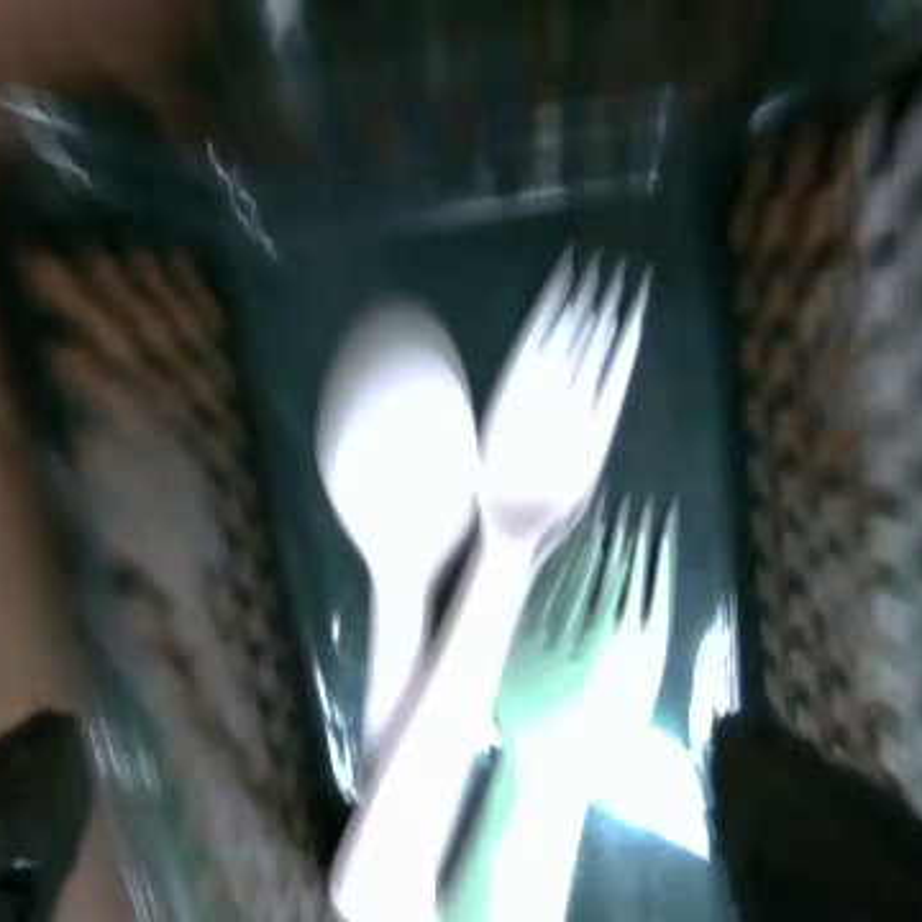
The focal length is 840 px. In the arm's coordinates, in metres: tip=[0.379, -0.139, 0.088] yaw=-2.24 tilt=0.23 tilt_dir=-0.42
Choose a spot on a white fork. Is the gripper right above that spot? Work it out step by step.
White fork: at (569, 367)
Where the gripper would land: (405, 514)
Offset right in the picture ≈ 0.035 m
Offset up in the picture ≈ 0.034 m
Picture right, in the arm's axes = (cos(yaw), sin(yaw)) = (cos(-2.24), sin(-2.24)) = (-0.620, -0.784)
Picture up, in the arm's axes = (-sin(yaw), cos(yaw)) = (0.784, -0.620)
Move = offset right × picture right + offset up × picture up = 0.035 × (-0.620, -0.784) + 0.034 × (0.784, -0.620) = (0.005, -0.049) m
Target = tip + move = (0.379, -0.139) + (0.005, -0.049) = (0.384, -0.188) m
Distance to move = √(0.005² + (-0.049)²) = 0.049 m
Lined up (within 0.02 m)? 0.049 ≥ 0.02, so no
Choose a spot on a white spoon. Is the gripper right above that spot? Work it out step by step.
White spoon: at (398, 457)
Where the gripper would land: (405, 514)
Offset right in the picture ≈ -0.002 m
Offset up in the picture ≈ 0.014 m
Picture right, in the arm's axes = (cos(yaw), sin(yaw)) = (cos(-2.24), sin(-2.24)) = (-0.620, -0.784)
Picture up, in the arm's axes = (-sin(yaw), cos(yaw)) = (0.784, -0.620)
Move = offset right × picture right + offset up × picture up = -0.002 × (-0.620, -0.784) + 0.014 × (0.784, -0.620) = (0.012, -0.007) m
Target = tip + move = (0.379, -0.139) + (0.012, -0.007) = (0.391, -0.146) m
Distance to move = √(0.012² + (-0.007)²) = 0.014 m
Lined up (within 0.02 m)? 0.014 < 0.02, so yes
